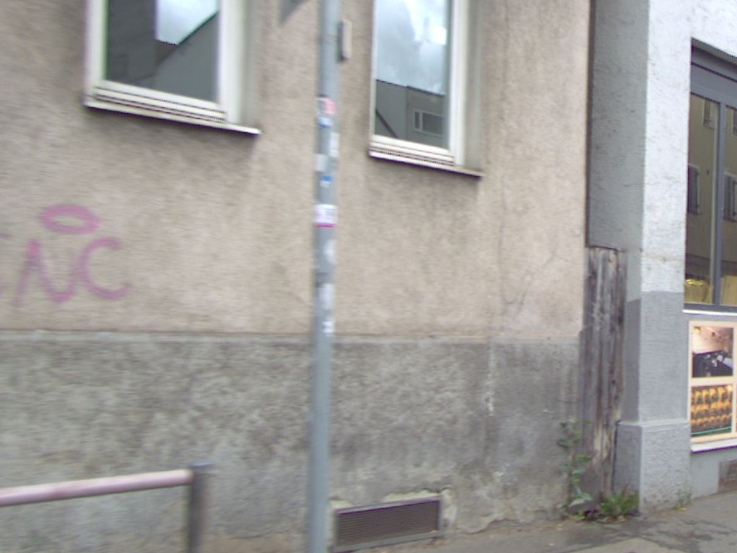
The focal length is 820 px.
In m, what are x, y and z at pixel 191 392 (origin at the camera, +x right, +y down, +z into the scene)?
(-0.87, 0.56, 4.27)

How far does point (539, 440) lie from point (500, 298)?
0.99 m

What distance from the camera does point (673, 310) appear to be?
6.22 m

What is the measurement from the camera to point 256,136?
176 inches

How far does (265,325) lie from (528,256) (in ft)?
6.42

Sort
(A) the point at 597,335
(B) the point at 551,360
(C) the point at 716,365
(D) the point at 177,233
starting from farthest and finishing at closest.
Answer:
(C) the point at 716,365, (A) the point at 597,335, (B) the point at 551,360, (D) the point at 177,233

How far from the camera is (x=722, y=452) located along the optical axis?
21.2ft

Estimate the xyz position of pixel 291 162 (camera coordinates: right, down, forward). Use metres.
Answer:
(-0.40, -0.59, 4.59)

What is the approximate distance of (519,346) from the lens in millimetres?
5418

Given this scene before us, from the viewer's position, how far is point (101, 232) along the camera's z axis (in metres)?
4.08

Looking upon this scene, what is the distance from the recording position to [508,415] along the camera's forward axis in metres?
5.34

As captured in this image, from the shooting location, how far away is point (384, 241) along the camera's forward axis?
4.92 meters

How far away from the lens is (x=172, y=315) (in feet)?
13.9

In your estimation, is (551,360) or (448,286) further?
(551,360)

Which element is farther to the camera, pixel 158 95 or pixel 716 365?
pixel 716 365

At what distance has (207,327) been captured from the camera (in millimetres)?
4338

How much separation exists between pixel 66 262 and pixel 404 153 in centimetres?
211

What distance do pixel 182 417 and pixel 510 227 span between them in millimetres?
2407

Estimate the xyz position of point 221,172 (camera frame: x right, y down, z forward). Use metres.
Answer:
(-0.73, -0.50, 4.37)

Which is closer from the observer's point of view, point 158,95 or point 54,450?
point 54,450

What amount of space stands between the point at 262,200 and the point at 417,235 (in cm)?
101

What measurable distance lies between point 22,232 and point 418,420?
235cm

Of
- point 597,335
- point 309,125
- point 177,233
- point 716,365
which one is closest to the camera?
point 177,233
